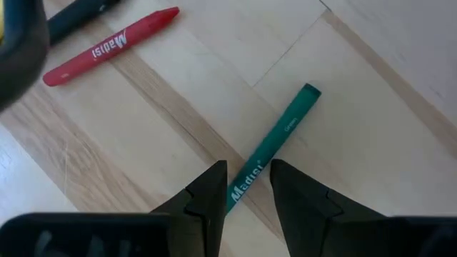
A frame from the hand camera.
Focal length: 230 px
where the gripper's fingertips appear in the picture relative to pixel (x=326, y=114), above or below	below
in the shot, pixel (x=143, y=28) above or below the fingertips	above
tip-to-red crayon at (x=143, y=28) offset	left: 5.0 cm, up: 6.3 cm, forward: 1.9 cm
